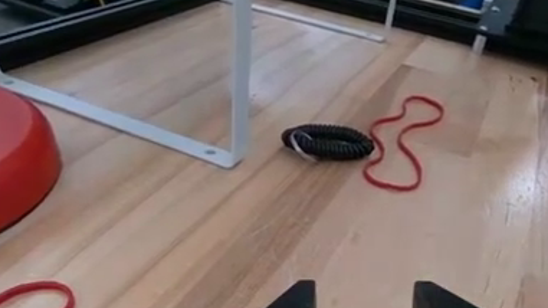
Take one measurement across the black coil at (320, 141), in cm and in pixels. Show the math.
True size ≈ 6.0 cm
Edge pixels: (282, 139), (372, 145)
Size in the image = √((372 - 282)² + (145 - 139)²) = 90 px
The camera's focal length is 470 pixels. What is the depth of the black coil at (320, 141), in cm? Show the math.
Depth = focal length × true size / size in the image = 470 × 6.0 / 90 = 31.3 cm
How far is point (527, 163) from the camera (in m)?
0.333
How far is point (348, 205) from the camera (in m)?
0.268
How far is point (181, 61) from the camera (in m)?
0.403
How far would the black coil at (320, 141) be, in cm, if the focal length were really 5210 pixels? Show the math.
Depth = focal length × true size / size in the image = 5210 × 6.0 / 90 = 347.3 cm
